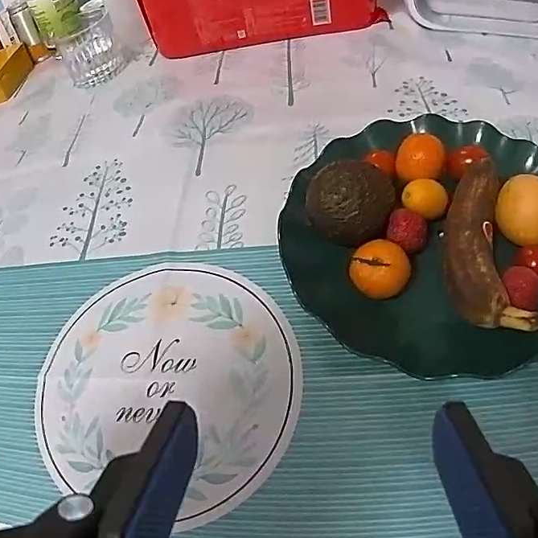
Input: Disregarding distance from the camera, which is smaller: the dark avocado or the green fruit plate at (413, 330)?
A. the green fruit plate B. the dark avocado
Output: B
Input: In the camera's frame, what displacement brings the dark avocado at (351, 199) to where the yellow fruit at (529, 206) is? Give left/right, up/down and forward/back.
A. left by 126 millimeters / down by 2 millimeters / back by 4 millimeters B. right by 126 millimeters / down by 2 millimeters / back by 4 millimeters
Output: B
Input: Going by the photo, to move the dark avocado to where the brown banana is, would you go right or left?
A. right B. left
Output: A
